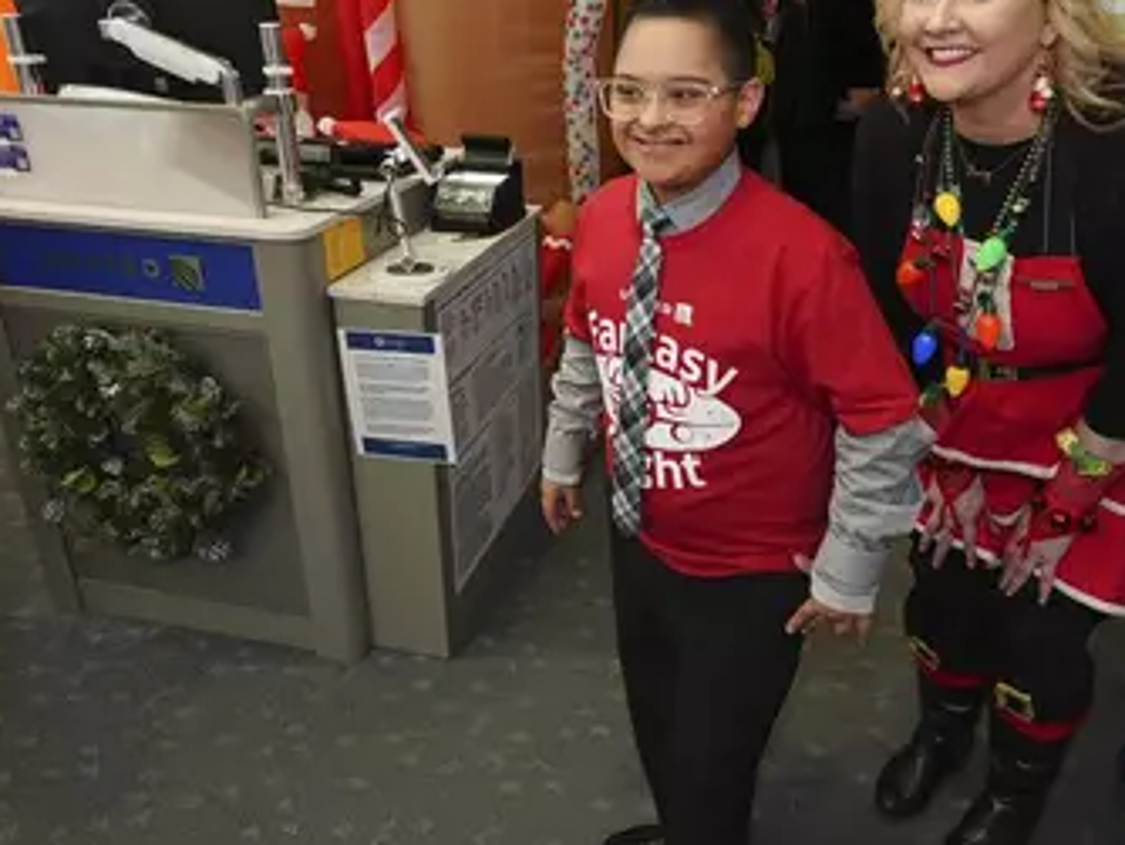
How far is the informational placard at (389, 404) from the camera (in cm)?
236.1
